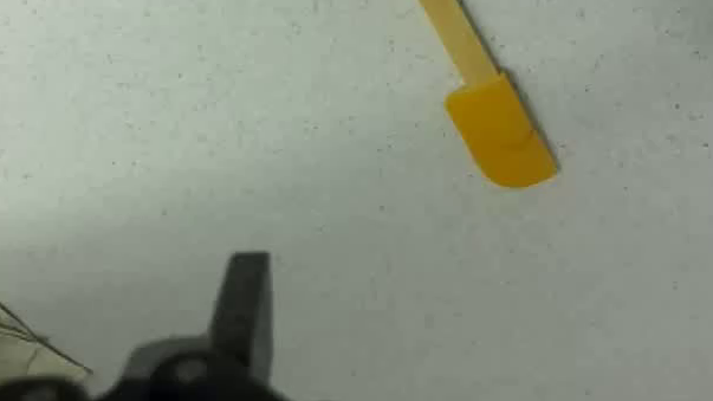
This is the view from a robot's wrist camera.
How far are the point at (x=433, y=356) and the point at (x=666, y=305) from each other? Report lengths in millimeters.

They're about 146 millimeters apart.

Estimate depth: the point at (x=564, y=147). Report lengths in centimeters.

Somewhere near 46.6 centimeters.

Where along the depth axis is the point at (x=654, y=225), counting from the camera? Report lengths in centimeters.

Close to 48.9 centimeters.

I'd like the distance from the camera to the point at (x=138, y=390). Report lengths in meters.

About 0.115 meters.

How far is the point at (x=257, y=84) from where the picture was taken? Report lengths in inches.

18.1 inches.

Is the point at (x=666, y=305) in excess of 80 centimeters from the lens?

No

